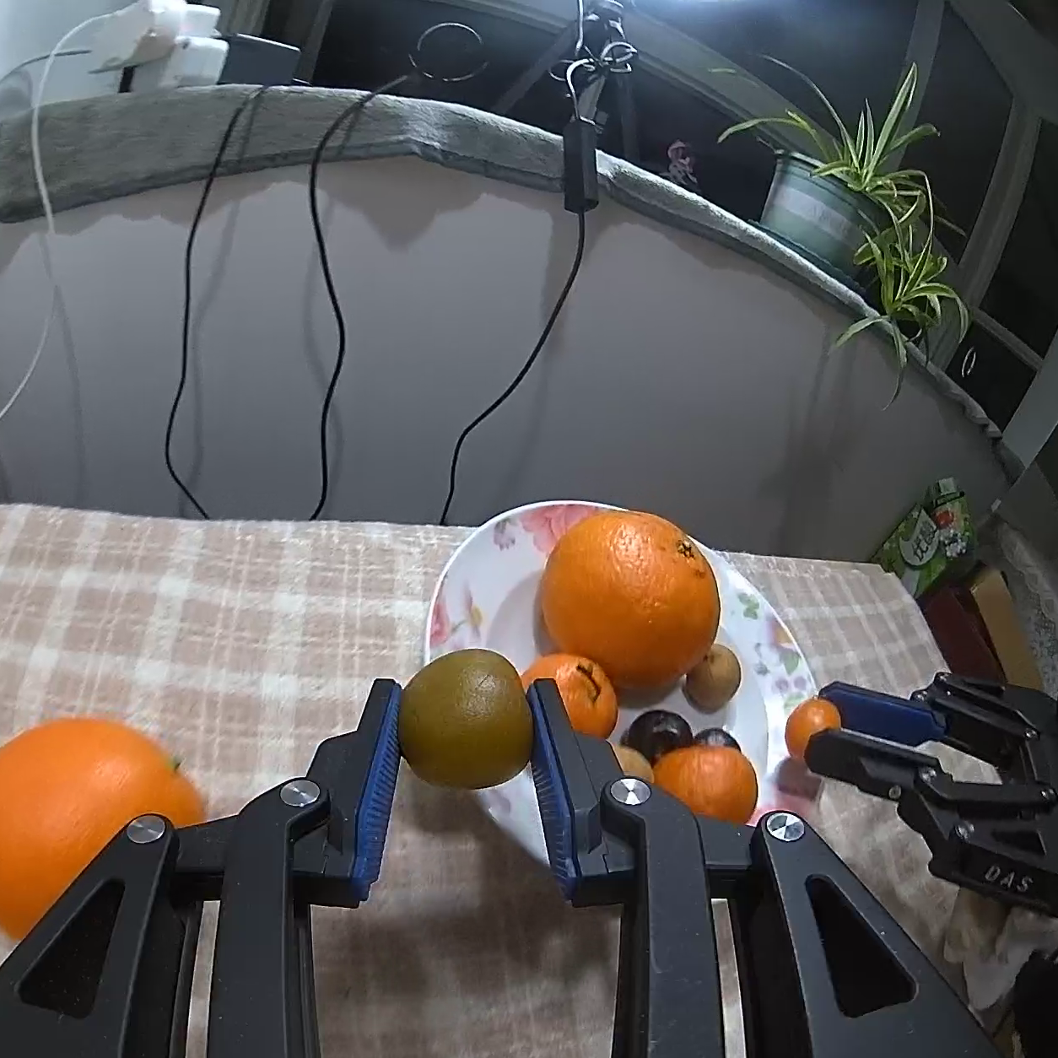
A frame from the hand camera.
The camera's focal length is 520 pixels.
Could you estimate how far the large orange seen at x=627, y=588 is from the camera? (Unit: centimetres) 17.0
Teleop here, how wide is the green fruit seen at x=463, y=709 so I can set the jaws? (Unit: centimetres) 2.8
Need the farther of the green fruit seen at x=463, y=709 and the white flowered plate from the camera. white flowered plate
